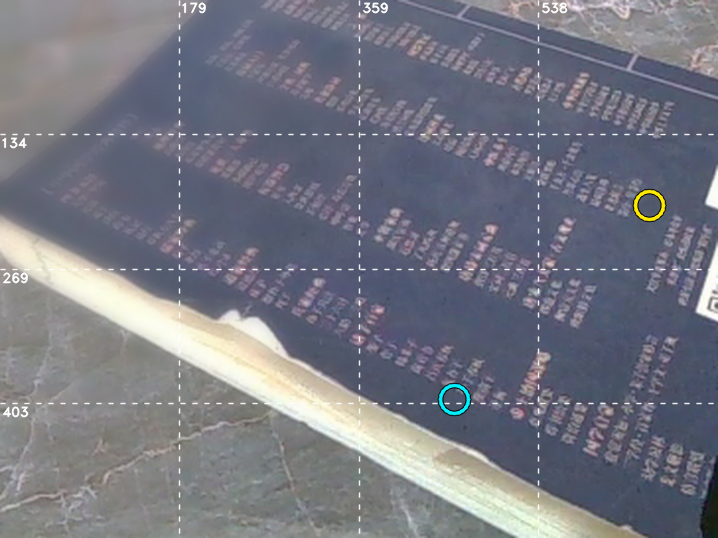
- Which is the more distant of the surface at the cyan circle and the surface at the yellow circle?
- the surface at the yellow circle
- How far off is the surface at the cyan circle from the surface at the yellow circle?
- around 0.068 meters
